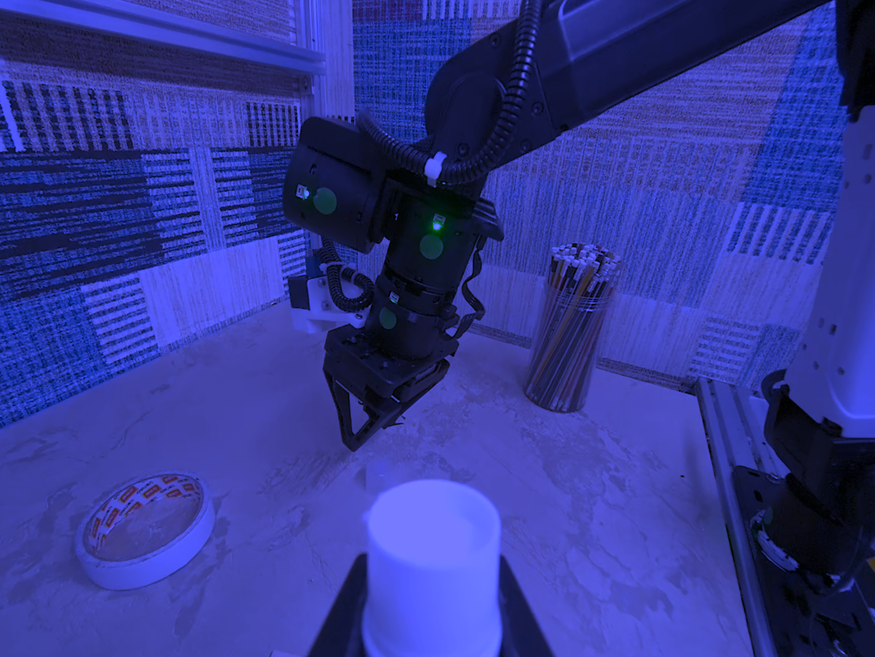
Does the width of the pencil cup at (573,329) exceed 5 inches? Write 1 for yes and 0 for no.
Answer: 0
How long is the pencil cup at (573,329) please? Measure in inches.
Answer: 7.8 inches
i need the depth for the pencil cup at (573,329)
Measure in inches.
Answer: 18.8 inches
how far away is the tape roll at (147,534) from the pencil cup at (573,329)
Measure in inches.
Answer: 18.1 inches
